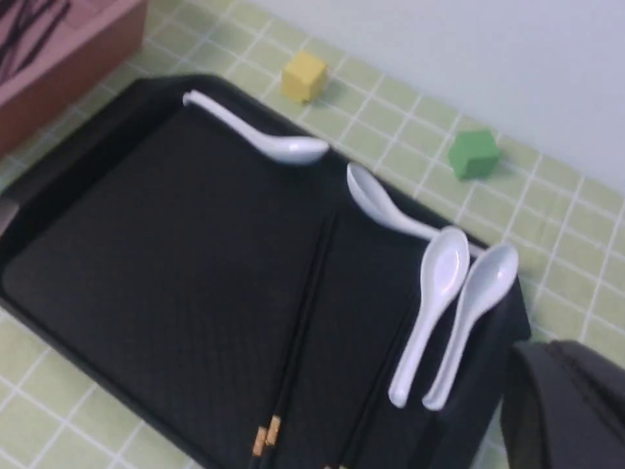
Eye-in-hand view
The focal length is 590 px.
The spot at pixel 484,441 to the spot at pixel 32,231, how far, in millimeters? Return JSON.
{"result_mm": 418}
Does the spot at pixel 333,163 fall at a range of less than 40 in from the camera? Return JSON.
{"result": true}
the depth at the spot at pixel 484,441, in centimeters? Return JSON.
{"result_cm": 46.8}
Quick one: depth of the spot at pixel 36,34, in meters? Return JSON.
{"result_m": 0.645}
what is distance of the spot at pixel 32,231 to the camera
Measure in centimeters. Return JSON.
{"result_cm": 51.7}
